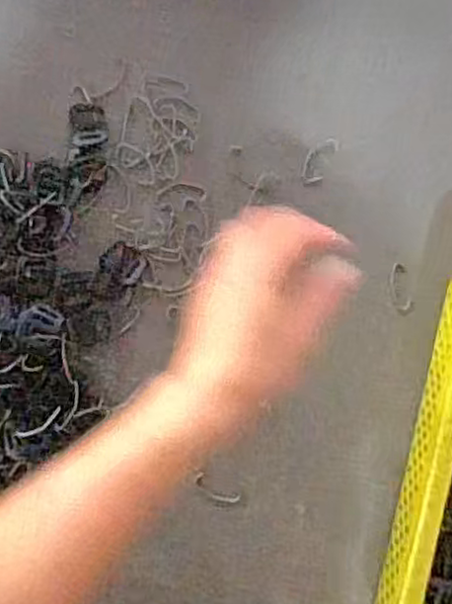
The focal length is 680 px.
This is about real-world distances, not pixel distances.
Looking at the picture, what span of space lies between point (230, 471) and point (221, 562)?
0.227 feet

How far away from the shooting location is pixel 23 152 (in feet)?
1.567

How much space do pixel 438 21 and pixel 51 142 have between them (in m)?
0.318

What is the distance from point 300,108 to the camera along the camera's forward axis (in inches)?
20.08

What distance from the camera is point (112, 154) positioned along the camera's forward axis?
492 mm

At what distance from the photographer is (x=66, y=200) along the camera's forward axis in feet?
1.595

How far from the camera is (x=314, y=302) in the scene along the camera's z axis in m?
0.378

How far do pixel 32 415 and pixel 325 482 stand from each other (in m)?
0.230

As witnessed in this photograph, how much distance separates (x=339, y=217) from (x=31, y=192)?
9.17 inches

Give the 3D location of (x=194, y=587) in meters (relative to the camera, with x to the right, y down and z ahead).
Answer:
(-0.025, 0.213, 0.531)

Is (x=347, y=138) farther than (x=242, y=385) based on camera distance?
Yes

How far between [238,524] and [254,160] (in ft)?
0.909

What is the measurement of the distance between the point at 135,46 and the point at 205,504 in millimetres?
347

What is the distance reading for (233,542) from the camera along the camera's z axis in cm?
53.8

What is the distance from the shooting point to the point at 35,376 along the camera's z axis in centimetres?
49.1

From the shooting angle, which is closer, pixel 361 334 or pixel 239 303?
pixel 239 303

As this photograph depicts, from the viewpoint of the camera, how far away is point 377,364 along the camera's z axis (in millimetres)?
541

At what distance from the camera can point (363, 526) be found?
54.9 centimetres

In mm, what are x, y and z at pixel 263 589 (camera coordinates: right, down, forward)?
(28, 218, 544)

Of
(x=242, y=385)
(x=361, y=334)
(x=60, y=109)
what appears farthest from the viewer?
(x=361, y=334)

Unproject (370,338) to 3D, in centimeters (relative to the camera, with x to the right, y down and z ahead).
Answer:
(11.1, 2.7, 54.0)

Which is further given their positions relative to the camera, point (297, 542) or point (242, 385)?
point (297, 542)

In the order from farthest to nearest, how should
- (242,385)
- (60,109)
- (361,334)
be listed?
(361,334), (60,109), (242,385)
